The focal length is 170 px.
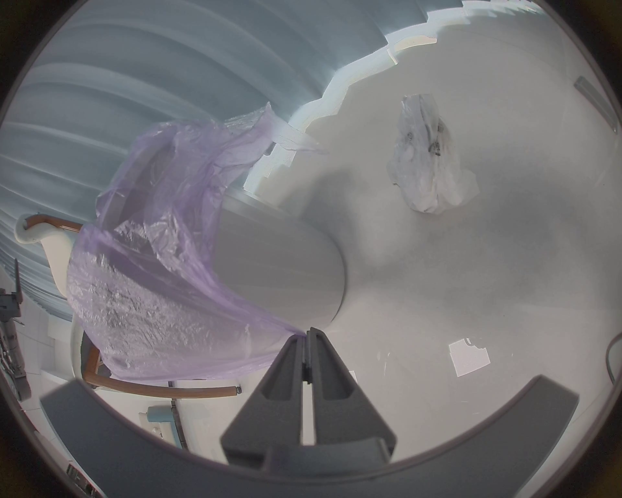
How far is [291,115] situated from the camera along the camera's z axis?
43.7cm

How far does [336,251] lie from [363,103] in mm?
333

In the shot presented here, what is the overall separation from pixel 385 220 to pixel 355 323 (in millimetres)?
139

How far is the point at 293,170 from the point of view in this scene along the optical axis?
0.399m

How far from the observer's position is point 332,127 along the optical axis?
0.336m

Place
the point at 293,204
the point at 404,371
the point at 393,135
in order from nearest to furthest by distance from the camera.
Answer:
the point at 404,371, the point at 393,135, the point at 293,204

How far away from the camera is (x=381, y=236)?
20.6cm

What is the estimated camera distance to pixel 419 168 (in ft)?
0.450

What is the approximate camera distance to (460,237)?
0.137 meters

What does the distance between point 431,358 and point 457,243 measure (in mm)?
121

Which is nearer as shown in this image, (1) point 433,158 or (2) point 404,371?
(1) point 433,158

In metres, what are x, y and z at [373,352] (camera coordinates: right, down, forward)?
(0.076, 0.123, 0.174)

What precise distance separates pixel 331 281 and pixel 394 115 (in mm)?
300

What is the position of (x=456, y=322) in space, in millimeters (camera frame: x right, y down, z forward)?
(141, 70, 122)

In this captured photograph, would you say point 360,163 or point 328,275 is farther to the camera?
point 360,163

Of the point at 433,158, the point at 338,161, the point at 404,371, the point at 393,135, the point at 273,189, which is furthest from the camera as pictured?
the point at 273,189

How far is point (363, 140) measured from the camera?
262 millimetres

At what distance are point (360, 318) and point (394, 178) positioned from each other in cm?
18.6

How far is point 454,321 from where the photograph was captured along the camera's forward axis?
12.3cm

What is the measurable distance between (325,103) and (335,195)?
34.7 centimetres

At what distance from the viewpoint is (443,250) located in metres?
0.149

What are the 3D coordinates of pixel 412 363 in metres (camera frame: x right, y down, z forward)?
(0.109, 0.120, 0.138)

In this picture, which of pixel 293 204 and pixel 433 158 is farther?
pixel 293 204
